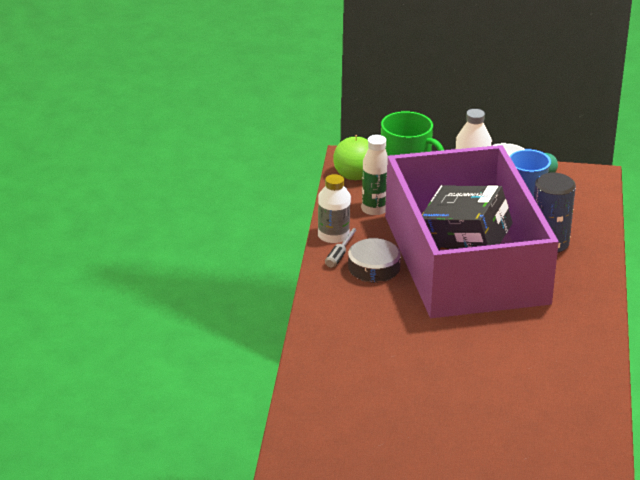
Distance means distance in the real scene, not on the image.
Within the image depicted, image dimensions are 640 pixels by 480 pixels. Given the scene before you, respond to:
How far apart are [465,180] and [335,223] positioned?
244 mm

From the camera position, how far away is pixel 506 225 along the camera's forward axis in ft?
9.59

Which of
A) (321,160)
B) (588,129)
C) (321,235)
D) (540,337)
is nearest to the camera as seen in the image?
(540,337)

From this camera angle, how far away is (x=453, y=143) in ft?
11.98

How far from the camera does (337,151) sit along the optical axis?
3161 millimetres

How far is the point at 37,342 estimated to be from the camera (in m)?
4.17

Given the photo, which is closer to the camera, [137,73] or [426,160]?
[426,160]

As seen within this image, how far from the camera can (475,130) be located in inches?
120.18

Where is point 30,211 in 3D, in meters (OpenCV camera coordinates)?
(-0.739, -0.073, 4.630)

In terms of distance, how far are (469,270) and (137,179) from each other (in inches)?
82.26

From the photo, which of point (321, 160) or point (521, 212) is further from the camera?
point (321, 160)

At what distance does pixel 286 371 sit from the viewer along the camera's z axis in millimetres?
2730

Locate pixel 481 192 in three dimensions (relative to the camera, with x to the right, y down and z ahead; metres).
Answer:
(0.259, -0.076, 2.908)

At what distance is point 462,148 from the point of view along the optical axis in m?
3.07

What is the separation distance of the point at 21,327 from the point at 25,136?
0.88 m

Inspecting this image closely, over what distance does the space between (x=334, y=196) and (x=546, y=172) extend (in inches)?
14.96

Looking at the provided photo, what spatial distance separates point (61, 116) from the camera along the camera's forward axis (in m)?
5.04

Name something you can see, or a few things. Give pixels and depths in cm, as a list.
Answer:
- bottle (374, 176): 305.2 cm
